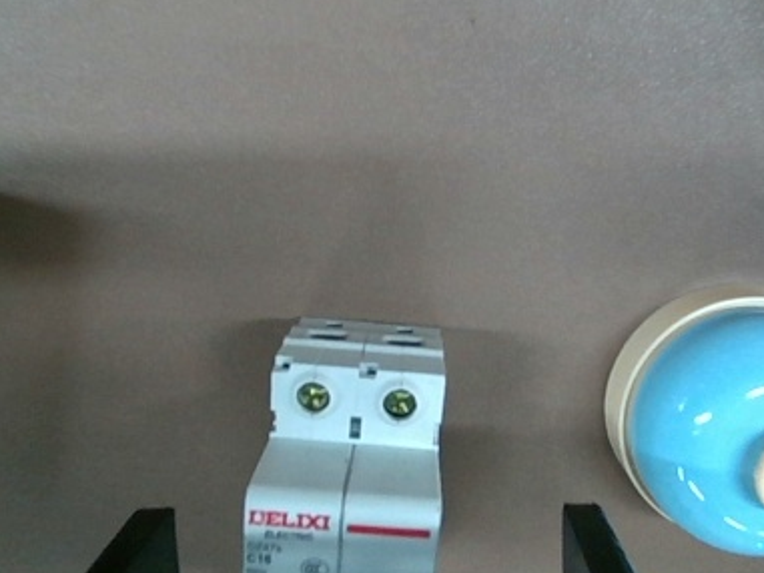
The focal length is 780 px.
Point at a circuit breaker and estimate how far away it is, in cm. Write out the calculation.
Pixel: (347, 523)
Endpoints: (243, 519), (439, 528)
Size in pixels = √((439 - 243)² + (528 - 519)²) = 196 px
Actual size ≈ 3.5 cm
Distance = focal length · actual size / size in pixels = 780 · 3.5 / 196 = 13.9 cm
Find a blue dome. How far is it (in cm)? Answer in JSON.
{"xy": [748, 437], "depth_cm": 16.2}
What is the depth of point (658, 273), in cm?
19.3
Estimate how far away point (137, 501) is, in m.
0.202
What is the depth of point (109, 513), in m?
0.203
